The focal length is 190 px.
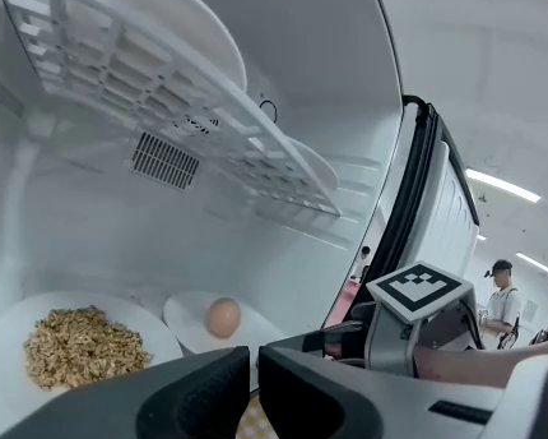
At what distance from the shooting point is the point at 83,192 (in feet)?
0.516

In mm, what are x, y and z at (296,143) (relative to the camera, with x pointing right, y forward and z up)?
(19, 159, 63)

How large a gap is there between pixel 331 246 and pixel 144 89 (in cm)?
26.2

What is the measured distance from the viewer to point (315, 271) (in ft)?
0.864

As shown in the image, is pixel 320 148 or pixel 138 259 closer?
pixel 138 259

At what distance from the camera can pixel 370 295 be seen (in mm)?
226

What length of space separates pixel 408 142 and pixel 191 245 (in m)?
0.362

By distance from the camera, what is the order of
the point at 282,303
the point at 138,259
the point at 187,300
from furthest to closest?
the point at 282,303 > the point at 187,300 > the point at 138,259

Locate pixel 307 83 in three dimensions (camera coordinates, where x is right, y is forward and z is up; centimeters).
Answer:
(5.7, 28.6, 21.9)

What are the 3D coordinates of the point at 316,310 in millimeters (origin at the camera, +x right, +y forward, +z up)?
(61, 245, -124)

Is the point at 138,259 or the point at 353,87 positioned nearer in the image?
the point at 138,259

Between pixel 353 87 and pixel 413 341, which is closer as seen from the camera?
pixel 413 341

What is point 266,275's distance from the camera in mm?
302

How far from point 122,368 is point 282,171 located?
218mm

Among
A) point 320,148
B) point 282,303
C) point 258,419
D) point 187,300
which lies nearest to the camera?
point 258,419

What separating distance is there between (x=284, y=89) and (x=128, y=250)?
1.162 feet

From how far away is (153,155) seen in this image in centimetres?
21.6

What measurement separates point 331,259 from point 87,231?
313 mm

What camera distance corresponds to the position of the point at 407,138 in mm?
256

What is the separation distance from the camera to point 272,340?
0.237 m

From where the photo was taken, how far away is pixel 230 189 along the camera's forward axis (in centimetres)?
31.8

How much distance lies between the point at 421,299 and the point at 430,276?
0.037m

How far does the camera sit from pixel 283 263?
29.2cm
